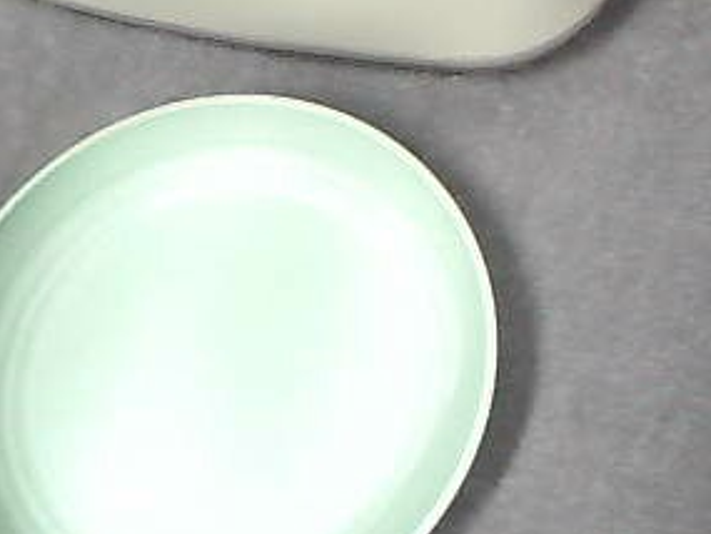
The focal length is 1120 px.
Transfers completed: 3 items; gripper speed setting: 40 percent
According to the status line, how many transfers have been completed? 3 items
How far from the camera would you say point (622, 113) is? A rough figure will do. Maybe 0.41 m.
please estimate depth for point (664, 210)
A rough figure will do. Maybe 0.39 m.
Report the point-to-point distance between the plate at (208, 365) and point (248, 320). A rough figure will do. Roughly 0.02 m in a straight line.
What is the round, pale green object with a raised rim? A plate or shallow dish
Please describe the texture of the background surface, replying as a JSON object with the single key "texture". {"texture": "finely mottled"}
What's the z-distance of the plate at (208, 365) from the camera? A rough figure will do. Roughly 0.39 m.
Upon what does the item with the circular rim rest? A grey surface
